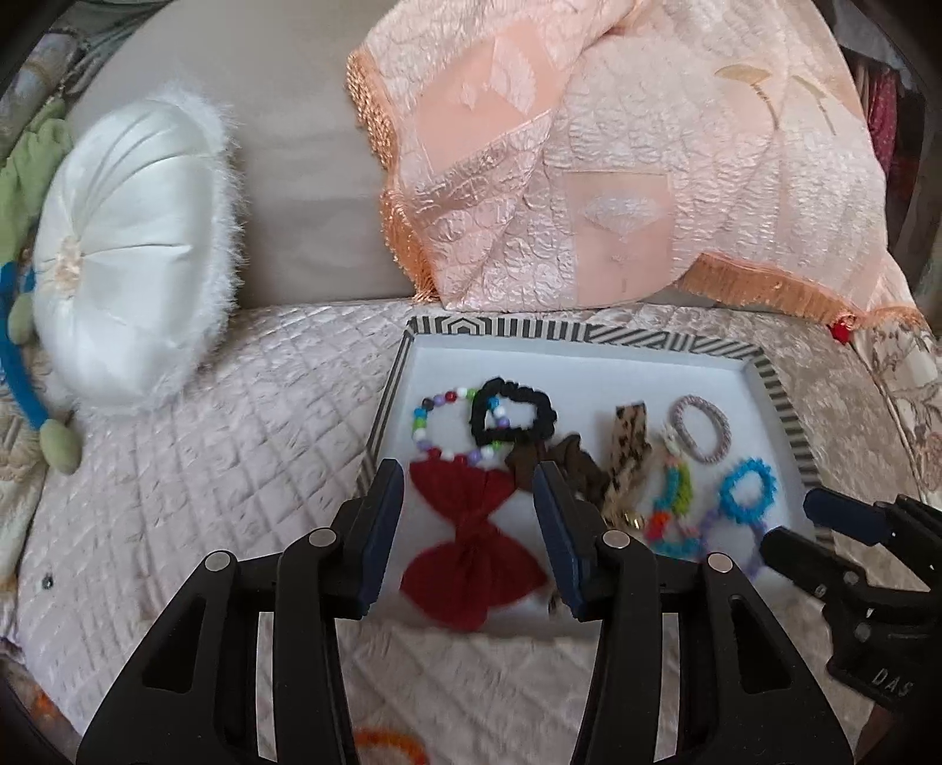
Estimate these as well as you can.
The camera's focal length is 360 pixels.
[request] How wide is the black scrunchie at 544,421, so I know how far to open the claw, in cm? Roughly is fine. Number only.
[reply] 6
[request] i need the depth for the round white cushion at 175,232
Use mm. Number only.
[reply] 220
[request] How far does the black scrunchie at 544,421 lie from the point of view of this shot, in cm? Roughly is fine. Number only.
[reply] 25
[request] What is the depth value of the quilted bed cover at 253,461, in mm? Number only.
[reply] 253
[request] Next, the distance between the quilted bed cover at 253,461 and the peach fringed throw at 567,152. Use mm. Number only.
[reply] 379
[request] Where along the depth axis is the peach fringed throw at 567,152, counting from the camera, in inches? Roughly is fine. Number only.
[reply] 11
